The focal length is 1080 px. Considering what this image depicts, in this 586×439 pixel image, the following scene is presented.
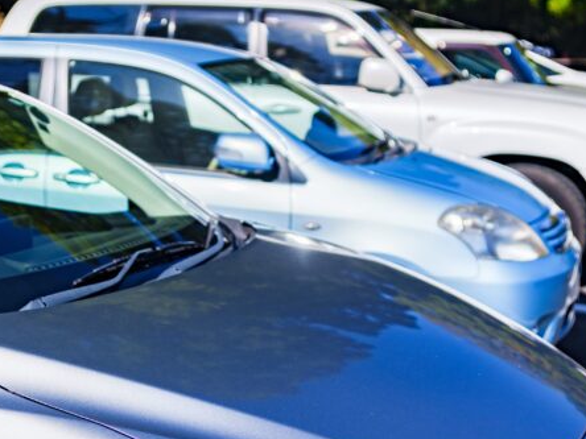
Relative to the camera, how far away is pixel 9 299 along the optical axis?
8.66ft

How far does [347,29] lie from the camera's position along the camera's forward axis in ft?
25.6

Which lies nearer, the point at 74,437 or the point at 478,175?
the point at 74,437

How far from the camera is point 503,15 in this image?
43531mm

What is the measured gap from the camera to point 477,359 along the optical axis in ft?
9.06

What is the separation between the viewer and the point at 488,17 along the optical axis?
43475 millimetres

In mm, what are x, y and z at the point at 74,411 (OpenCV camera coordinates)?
(-436, 384, 2153)

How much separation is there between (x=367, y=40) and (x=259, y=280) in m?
4.96

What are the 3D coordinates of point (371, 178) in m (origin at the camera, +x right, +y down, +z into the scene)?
(0.37, -0.20, 5.12)

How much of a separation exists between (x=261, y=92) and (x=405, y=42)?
101 inches

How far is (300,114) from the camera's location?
5.82 m

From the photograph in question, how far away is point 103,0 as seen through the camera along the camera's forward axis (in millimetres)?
8320

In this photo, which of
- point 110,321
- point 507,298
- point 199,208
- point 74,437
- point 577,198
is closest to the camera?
point 74,437

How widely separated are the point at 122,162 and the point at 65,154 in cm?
20

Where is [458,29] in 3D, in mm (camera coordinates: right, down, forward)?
(1929, -2214, 12485)

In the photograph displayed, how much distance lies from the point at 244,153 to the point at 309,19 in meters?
3.19

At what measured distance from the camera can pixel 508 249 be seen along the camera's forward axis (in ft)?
16.5

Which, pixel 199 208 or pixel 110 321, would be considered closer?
pixel 110 321

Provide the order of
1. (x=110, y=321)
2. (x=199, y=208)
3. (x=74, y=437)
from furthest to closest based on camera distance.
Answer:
(x=199, y=208) → (x=110, y=321) → (x=74, y=437)

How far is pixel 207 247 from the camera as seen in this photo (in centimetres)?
332

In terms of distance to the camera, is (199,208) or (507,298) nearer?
(199,208)

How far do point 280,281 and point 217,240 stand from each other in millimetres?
437

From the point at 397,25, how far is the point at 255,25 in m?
1.12
